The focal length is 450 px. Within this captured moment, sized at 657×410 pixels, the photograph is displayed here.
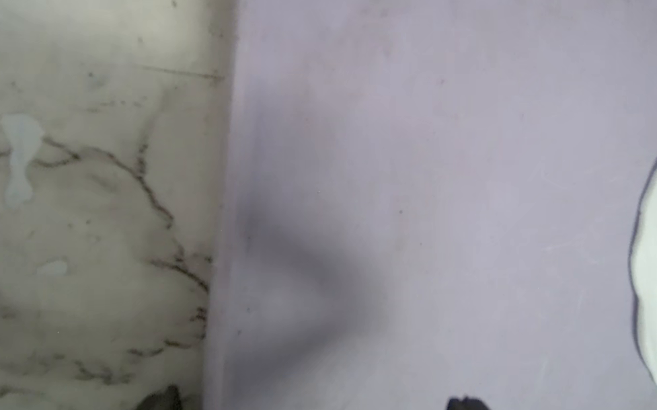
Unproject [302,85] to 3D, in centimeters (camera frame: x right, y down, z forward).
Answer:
(-0.6, -2.7, 10.5)

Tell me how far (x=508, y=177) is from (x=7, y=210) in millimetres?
129

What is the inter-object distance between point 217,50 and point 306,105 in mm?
24

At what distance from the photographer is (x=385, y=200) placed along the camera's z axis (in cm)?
12.0

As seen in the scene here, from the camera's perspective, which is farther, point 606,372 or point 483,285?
point 606,372

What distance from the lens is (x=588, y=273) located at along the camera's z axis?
0.17m

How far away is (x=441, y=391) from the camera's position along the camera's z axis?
0.14 meters

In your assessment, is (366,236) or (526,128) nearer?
(366,236)

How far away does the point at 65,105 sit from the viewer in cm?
8.4

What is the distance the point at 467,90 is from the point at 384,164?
0.03 meters

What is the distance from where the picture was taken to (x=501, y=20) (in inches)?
5.26

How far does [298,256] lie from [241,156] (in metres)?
0.03

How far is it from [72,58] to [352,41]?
63mm

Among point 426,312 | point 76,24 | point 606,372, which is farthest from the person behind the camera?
point 606,372

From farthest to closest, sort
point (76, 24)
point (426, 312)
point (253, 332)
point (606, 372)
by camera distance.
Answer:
point (606, 372) → point (426, 312) → point (253, 332) → point (76, 24)

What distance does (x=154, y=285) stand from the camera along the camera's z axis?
0.10 meters

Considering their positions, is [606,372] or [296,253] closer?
[296,253]

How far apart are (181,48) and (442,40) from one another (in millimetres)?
71

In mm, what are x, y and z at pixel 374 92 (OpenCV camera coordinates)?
(12, -27, 115)

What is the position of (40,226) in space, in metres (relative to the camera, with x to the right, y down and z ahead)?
(-0.055, 0.004, 0.085)

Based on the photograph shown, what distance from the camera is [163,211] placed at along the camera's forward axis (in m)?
0.10

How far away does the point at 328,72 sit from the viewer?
10.8 cm

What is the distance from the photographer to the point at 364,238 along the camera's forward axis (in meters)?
0.12
